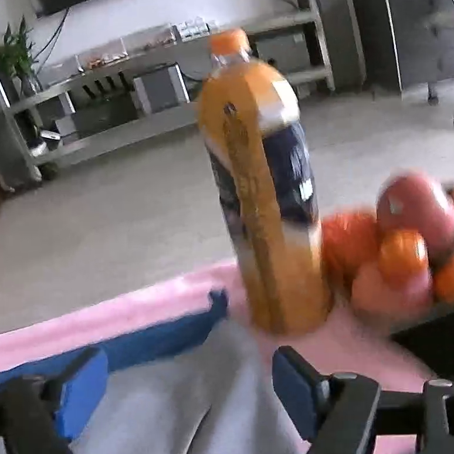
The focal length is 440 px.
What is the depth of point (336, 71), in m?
2.061
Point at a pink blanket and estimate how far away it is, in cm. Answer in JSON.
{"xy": [341, 346], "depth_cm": 39.7}
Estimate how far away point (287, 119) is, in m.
0.325
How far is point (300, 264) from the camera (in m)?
0.391
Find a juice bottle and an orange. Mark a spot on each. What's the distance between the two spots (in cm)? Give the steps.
Juice bottle: at (253, 134), depth ≈ 32.3 cm
Orange: at (403, 251), depth ≈ 35.1 cm
Offset in the image plane ≈ 16.4 cm
Depth offset = 35.1 − 32.3 = 2.8 cm
Distance = √(offset in the image plane² + depth offset²) = √(16.4² + 2.8²) = 16.6 cm
